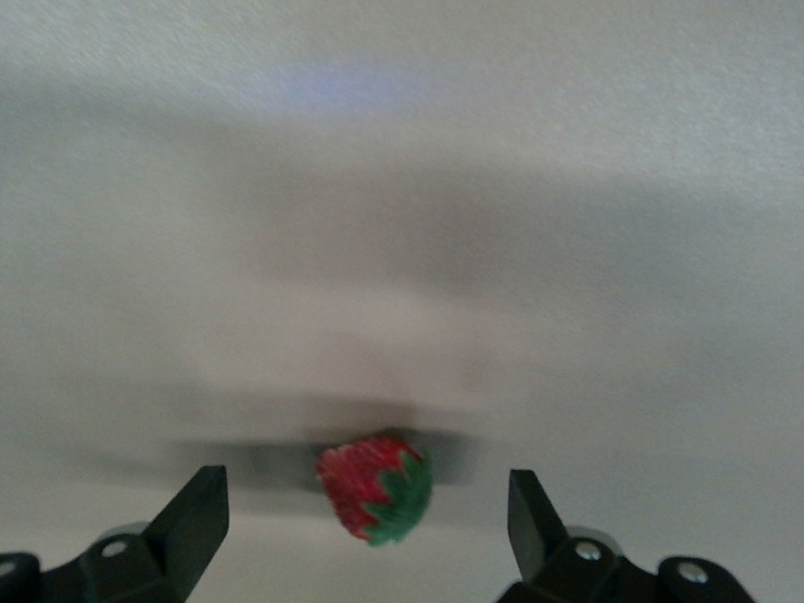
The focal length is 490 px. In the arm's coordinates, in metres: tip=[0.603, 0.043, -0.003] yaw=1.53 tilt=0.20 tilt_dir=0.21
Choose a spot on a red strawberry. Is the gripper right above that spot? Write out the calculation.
Red strawberry: pixel (378, 480)
Going straight down, the gripper lands at: (373, 480)
Offset right in the image ≈ 0.002 m
Offset up in the image ≈ 0.016 m
Image right, in the arm's axes = (cos(yaw), sin(yaw)) = (cos(1.53), sin(1.53)) = (0.041, 0.999)
Image up, in the arm's axes = (-sin(yaw), cos(yaw)) = (-0.999, 0.041)
Move = offset right * image right + offset up * image up = 0.002 * (0.041, 0.999) + 0.016 * (-0.999, 0.041) = (-0.016, 0.003) m
Target = tip + move = (0.603, 0.043) + (-0.016, 0.003) = (0.587, 0.046) m
Length of the move = sqrt((-0.016)^2 + 0.003^2) = 0.016 m
Lined up (within 0.02 m)? 0.016 < 0.02, so yes
